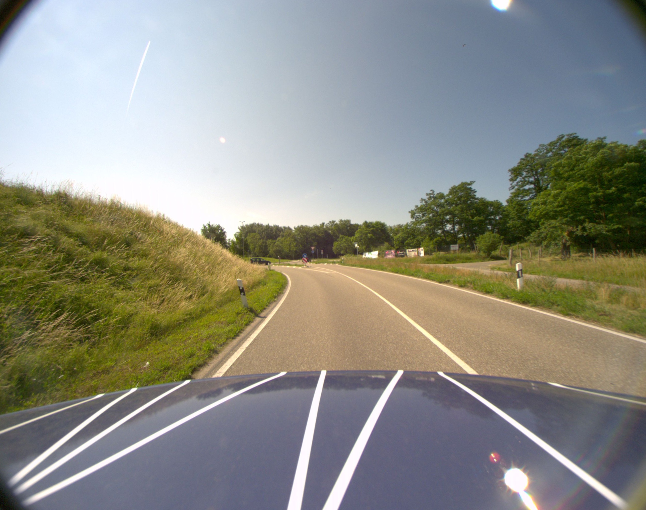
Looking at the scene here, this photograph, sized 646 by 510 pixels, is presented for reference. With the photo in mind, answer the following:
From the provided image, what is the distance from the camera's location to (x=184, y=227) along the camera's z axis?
671 inches

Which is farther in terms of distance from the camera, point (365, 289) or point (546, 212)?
point (546, 212)

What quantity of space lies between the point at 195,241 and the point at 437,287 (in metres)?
15.0

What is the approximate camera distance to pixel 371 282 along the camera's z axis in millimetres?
12491

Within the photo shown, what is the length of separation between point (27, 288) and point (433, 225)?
223ft

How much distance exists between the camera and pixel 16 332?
3843 mm

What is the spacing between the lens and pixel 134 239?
10387 mm

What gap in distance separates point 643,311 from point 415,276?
8109mm

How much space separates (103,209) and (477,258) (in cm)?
3306

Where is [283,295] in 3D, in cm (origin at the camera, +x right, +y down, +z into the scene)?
(-184, 170, 1017)

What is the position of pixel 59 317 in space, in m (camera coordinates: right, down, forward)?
(-5.13, 1.16, 4.39)

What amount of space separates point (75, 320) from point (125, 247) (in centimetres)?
580

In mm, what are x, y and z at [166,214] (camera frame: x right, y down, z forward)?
(-11612, -3157, 16655)

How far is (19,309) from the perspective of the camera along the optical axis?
13.9 feet

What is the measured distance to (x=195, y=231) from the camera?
19313 mm

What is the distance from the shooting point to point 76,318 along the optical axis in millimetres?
4617

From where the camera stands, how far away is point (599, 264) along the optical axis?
12.6 metres

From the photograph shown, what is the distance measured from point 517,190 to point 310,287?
65.7 m

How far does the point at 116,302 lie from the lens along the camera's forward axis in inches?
211

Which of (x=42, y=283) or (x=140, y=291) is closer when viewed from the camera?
(x=42, y=283)

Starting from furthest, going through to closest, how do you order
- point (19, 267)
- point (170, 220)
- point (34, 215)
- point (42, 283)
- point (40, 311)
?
point (170, 220)
point (34, 215)
point (19, 267)
point (42, 283)
point (40, 311)

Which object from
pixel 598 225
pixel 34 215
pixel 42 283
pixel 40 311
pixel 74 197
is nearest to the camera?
pixel 40 311

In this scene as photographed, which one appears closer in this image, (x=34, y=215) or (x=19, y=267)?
(x=19, y=267)
